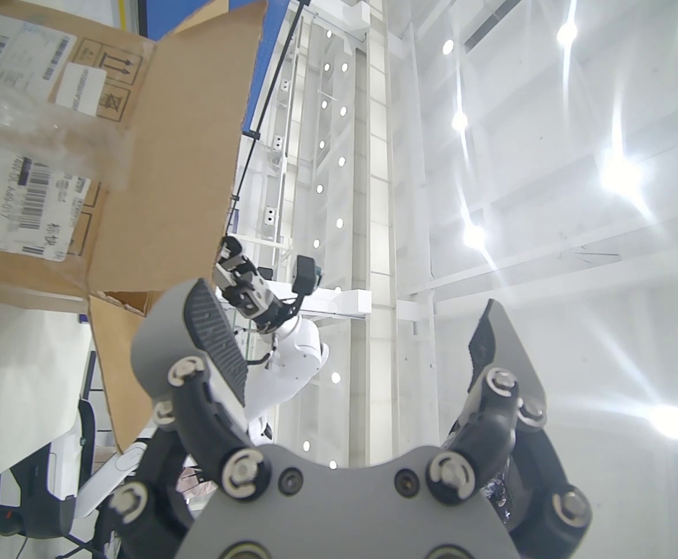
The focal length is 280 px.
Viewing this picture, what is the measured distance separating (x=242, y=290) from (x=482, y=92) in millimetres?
4919

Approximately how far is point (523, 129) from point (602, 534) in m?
4.575

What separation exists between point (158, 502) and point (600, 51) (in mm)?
4605

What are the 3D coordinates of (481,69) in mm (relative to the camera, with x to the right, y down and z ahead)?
(2089, -3113, 3910)

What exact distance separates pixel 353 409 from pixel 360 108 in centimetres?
603.7

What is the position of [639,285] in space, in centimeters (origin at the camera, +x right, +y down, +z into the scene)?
(282.8, 5.4, 231.2)

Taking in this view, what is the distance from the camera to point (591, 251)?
8.968 feet

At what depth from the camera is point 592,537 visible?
7.344ft

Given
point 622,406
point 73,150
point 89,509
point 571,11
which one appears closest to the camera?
point 73,150

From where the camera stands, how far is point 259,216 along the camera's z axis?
6125 mm

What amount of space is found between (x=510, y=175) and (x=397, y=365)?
11.075ft

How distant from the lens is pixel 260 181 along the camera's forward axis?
20.197ft

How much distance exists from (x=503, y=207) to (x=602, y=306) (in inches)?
64.33

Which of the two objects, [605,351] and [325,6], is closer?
[605,351]

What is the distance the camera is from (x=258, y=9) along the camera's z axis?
0.199 metres

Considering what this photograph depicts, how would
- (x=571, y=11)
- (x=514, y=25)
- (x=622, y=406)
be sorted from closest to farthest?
(x=622, y=406)
(x=571, y=11)
(x=514, y=25)

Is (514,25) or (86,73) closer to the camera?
(86,73)

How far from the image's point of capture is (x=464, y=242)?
155.50 inches

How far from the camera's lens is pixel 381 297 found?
4.918 meters

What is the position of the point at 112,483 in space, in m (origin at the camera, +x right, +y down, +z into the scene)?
(-1.314, 1.174, 1.483)

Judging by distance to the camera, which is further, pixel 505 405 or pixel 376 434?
pixel 376 434

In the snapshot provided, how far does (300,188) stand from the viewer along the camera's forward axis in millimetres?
6711

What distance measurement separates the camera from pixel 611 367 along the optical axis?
2.430 metres
